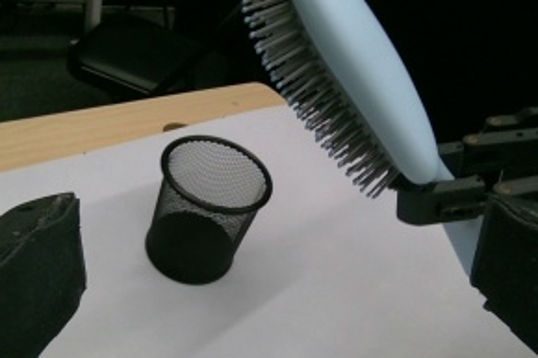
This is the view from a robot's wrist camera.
A gripper closing on the cup needs an opening of about 2.9 inches.
The scene depth at the cup is 14.8 inches.
